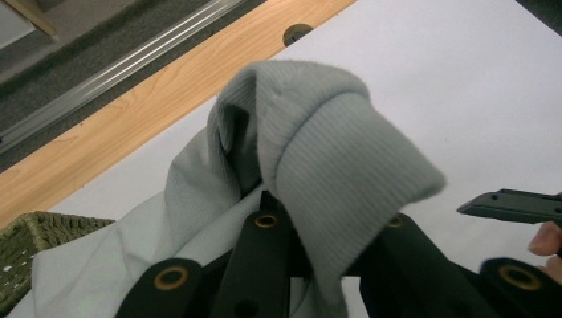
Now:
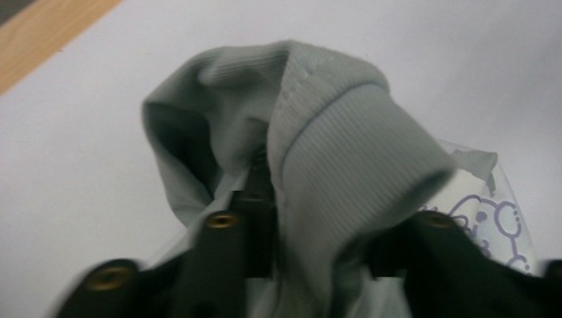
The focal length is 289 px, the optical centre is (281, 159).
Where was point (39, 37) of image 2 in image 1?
[197, 77]
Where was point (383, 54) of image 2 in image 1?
[459, 147]
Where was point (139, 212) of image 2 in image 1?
hidden
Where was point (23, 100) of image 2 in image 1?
[188, 128]
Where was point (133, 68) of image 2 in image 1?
hidden
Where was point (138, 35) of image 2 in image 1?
hidden
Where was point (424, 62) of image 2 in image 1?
[491, 160]
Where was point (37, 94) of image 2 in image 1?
[198, 126]
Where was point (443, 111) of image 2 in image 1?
hidden
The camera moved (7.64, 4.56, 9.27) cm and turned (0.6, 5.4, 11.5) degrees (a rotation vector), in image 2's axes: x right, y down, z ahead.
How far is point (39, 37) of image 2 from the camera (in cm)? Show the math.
In image 1: (197, 77)
Lens distortion: small
With the camera's turn undone = (197, 77) rotated by (-0.6, -5.4, -11.5) degrees = (152, 99)
Disparity in x = 152 - 39 = 113 px
Pixels from centre = 152 - 281 = -129 px
Depth = (focal length × move right - pixels from centre × move ahead) / disparity = (289 × 7.64 - (-129) × 9.27) / 113 = (2207.96 - (-1195.83)) / 113 = 3403.79 / 113 = 30.1 cm
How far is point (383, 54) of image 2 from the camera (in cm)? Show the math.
In image 1: (459, 147)
Lens distortion: small
With the camera's turn undone = (459, 147) rotated by (-0.6, -5.4, -11.5) degrees = (418, 120)
Disparity in y = 120 - 54 = 66 px
Pixels from centre = 120 - 159 = -39 px
Depth = (focal length × move down - pixels from centre × move ahead) / disparity = (289 × 4.56 - (-39) × 9.27) / 66 = (1317.84 - (-361.53)) / 66 = 1679.37 / 66 = 25.4 cm
